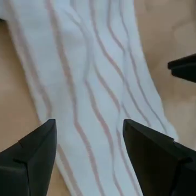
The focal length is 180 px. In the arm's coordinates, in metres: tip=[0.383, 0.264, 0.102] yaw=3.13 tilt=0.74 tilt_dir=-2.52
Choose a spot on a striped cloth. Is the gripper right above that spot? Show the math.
Striped cloth: pixel (89, 81)
Going straight down, the gripper lands at: (32, 122)
Error right in the picture ≈ 0.073 m
Error up in the picture ≈ 0.049 m
Picture right, in the arm's axes = (cos(yaw), sin(yaw)) = (cos(3.13), sin(3.13)) = (-1.000, 0.012)
Picture up, in the arm's axes = (-sin(yaw), cos(yaw)) = (-0.012, -1.000)
Move = error right × picture right + error up × picture up = 0.073 × (-1.000, 0.012) + 0.049 × (-0.012, -1.000) = (-0.074, -0.048) m
New position = tip + move = (0.383, 0.264) + (-0.074, -0.048) = (0.309, 0.216) m
Length of the move = √((-0.074)² + (-0.048)²) = 0.088 m
Lined up (within 0.02 m)? 0.088 ≥ 0.02, so no
